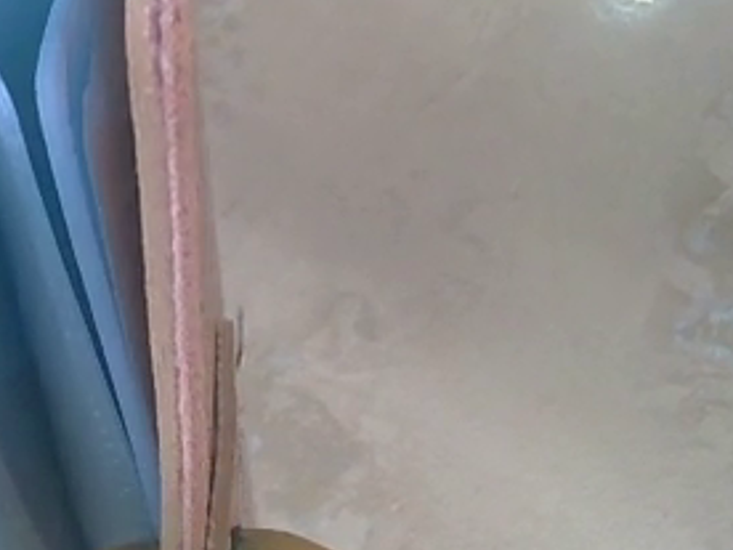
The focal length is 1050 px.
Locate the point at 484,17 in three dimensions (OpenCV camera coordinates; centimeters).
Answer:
(4.8, -10.6, 43.6)

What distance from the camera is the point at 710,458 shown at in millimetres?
328

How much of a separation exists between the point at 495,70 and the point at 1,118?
0.36 meters

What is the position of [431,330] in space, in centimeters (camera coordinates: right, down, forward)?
(2.2, 1.9, 38.6)

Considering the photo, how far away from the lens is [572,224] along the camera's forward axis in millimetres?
380

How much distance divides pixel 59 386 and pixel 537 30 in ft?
1.18

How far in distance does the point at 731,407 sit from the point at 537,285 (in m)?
0.07

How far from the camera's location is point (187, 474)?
79mm

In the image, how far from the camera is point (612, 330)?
357mm

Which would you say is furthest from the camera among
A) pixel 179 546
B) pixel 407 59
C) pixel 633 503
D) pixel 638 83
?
pixel 407 59

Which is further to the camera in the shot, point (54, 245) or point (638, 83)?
point (638, 83)

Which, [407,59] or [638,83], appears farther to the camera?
[407,59]

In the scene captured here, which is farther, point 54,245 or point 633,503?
point 633,503

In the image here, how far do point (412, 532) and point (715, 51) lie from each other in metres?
0.20

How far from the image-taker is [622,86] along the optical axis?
39.4cm

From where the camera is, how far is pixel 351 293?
40.7 centimetres

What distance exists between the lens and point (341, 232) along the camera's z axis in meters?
0.42

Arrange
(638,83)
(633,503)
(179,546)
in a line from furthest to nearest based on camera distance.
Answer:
(638,83), (633,503), (179,546)

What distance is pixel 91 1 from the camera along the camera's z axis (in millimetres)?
80

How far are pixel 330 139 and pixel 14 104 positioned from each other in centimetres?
36.9

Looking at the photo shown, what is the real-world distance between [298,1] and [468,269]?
0.18 metres

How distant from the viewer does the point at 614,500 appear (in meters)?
0.33

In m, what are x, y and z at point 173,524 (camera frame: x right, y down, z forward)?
(-0.015, 0.019, 0.080)
